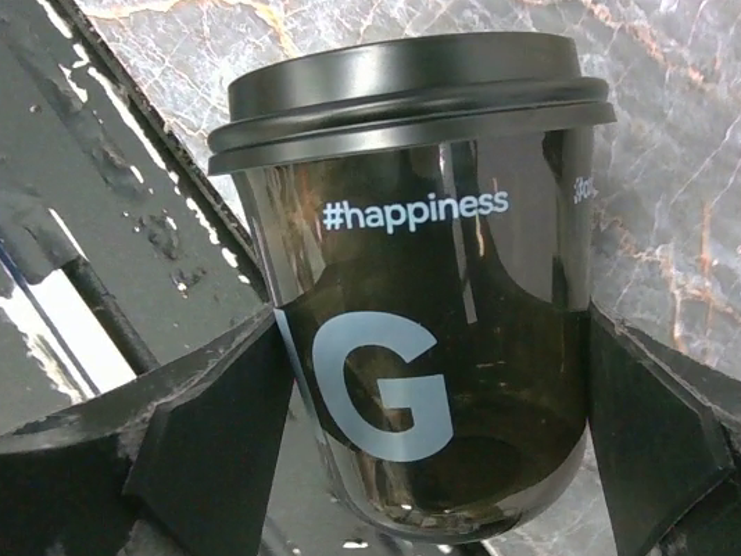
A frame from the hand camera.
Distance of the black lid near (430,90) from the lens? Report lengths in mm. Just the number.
95
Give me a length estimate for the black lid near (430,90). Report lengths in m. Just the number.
0.065
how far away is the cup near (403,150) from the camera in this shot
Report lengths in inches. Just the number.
3.7
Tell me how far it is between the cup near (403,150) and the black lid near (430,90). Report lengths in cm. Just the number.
1.0
